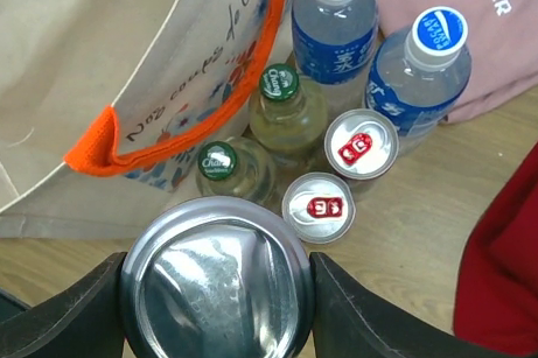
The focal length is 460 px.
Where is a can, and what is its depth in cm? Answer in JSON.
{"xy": [318, 201], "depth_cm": 32.8}
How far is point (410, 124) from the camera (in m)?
0.321
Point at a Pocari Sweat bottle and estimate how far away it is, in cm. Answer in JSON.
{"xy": [335, 13], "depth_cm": 29.1}
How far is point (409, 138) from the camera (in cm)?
35.8
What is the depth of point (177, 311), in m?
0.122
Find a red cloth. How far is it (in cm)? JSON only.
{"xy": [532, 290], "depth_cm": 38.7}
